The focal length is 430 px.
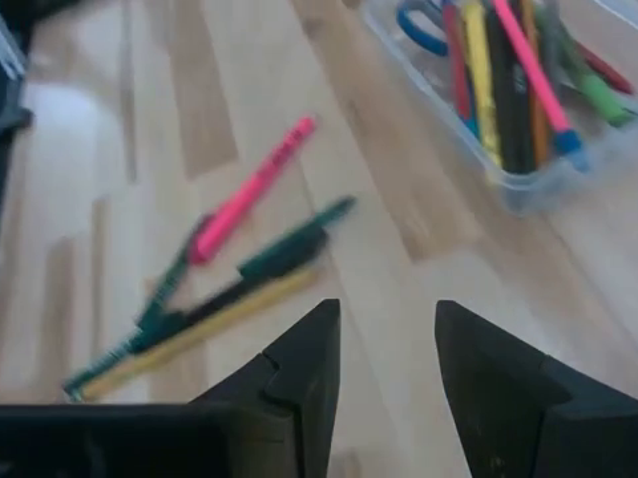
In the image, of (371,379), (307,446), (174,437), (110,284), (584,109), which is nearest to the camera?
(174,437)

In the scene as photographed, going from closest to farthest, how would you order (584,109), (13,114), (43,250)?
(584,109), (43,250), (13,114)

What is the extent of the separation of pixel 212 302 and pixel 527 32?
266 millimetres

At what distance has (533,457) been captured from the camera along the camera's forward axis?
6.0 cm

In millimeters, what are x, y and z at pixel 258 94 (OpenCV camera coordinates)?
(-51, -123, 375)

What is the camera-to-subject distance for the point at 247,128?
0.358 meters

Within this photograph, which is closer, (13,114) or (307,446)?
(307,446)

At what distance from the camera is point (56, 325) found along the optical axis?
32.3cm

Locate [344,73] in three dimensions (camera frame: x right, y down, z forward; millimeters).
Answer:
(22, -134, 352)

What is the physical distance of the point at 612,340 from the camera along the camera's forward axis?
19.6 centimetres

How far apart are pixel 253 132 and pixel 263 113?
20mm

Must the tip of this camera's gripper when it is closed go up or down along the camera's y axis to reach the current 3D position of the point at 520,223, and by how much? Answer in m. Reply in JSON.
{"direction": "up", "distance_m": 0.028}

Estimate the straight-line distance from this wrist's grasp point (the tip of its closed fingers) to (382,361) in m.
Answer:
0.132

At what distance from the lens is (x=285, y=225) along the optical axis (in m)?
0.297

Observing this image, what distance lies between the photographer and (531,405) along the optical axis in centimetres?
6.0

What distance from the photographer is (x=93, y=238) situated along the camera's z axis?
1.167 ft

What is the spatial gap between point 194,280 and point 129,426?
0.272 metres

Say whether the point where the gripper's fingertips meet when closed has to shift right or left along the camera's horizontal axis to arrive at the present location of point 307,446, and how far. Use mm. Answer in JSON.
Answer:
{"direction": "left", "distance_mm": 20}

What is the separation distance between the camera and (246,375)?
68mm

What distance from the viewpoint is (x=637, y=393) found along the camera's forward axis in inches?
7.21

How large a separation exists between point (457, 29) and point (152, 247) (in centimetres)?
26.5

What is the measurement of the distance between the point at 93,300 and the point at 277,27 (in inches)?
11.46

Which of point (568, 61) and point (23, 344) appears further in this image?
point (23, 344)

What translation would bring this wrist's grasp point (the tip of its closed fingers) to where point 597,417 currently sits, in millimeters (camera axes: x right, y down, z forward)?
(14, 1, -61)

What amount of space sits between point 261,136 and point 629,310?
0.272 meters

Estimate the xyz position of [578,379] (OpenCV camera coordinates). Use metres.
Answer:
(0.040, 0.022, 0.064)
